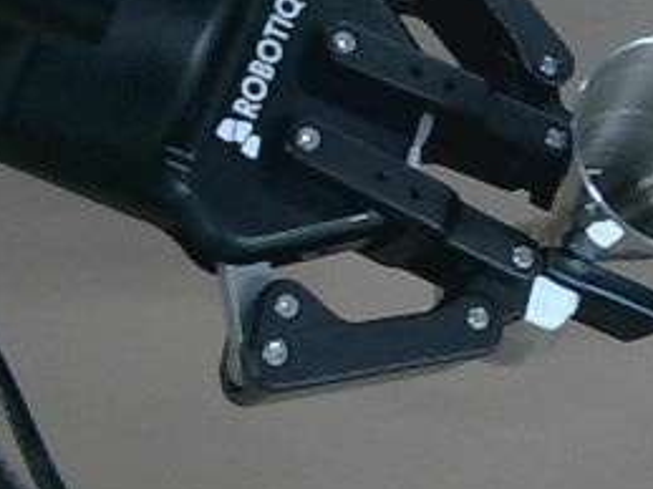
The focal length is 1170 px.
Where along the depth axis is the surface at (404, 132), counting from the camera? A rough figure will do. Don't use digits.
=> Twenty-six centimetres.
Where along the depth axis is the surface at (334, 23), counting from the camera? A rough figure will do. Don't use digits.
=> Twenty-five centimetres.
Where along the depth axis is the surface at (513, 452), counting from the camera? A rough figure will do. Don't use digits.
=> Forty-six centimetres.
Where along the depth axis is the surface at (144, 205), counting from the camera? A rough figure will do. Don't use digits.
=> Twenty-four centimetres.
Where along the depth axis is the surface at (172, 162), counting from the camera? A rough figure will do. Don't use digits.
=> Twenty-four centimetres.
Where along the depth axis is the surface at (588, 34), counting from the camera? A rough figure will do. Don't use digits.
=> Fifty-four centimetres.
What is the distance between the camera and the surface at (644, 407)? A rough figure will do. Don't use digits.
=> Forty-seven centimetres.
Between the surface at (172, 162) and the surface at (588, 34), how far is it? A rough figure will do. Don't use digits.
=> Thirty-four centimetres.
